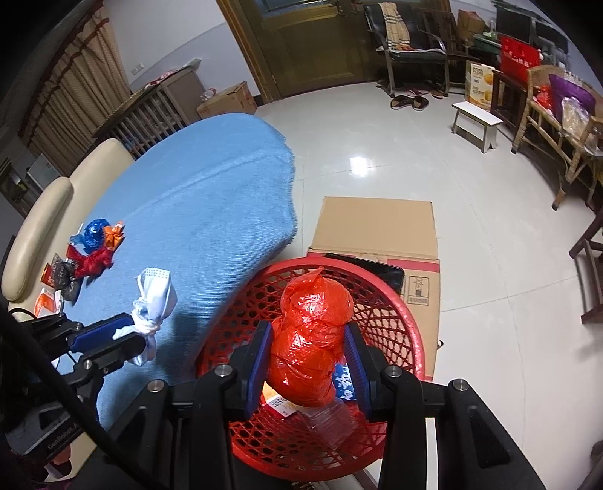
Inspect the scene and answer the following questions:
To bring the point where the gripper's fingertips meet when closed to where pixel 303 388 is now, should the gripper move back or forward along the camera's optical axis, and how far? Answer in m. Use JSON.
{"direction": "back", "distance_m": 0.031}

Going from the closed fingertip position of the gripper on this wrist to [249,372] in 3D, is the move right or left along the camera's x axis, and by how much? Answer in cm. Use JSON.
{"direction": "left", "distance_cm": 2.1}

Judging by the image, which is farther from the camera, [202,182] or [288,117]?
[288,117]

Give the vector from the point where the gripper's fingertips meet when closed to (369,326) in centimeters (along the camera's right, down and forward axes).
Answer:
(8.0, 3.9, 14.4)

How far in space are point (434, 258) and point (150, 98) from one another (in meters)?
2.28

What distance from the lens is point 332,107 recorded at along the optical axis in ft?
5.27

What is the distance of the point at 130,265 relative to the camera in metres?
0.29

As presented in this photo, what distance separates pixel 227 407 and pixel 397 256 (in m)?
0.35

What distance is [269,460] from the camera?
6.61 inches

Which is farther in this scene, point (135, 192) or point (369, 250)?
point (135, 192)

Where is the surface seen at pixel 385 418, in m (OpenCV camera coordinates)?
(0.027, 0.051, 0.062)

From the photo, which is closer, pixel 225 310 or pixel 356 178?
pixel 225 310

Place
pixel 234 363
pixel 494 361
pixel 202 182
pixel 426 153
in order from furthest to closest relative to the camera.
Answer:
pixel 426 153 > pixel 494 361 > pixel 202 182 > pixel 234 363

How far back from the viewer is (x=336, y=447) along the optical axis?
0.18m

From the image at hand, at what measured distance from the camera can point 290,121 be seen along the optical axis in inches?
64.91

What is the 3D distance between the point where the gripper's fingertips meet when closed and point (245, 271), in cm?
11.9

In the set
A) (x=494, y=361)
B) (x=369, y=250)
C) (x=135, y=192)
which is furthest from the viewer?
(x=494, y=361)

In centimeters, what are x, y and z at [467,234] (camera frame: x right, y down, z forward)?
(66.3, -12.8, 77.2)

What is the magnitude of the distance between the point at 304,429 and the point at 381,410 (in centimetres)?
24.3

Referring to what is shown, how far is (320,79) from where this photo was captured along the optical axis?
1.83 m

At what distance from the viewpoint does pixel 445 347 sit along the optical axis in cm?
61.8

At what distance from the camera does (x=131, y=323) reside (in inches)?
5.22

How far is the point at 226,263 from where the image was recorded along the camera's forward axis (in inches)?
8.78

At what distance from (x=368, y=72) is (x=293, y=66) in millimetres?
779

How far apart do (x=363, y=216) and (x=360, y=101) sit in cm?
176.1

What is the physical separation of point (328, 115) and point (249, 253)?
1.75 metres

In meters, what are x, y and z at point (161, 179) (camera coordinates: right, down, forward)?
(-0.310, -0.186, 0.407)
